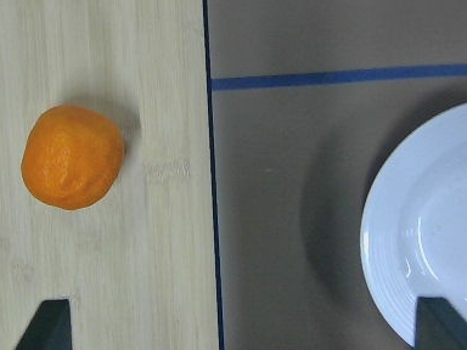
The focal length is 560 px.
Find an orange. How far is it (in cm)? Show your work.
Pixel: (72, 157)
Edge pixels: (56, 206), (89, 108)
Size in pixels = sqrt((89 - 56)**2 + (206 - 108)**2) = 103 px
Real size ~ 7.4 cm
Depth = focal length * real size / size in pixels = 560 * 7.4 / 103 = 40.2 cm
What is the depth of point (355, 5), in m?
0.459
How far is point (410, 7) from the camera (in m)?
0.459
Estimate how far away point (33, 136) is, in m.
0.400
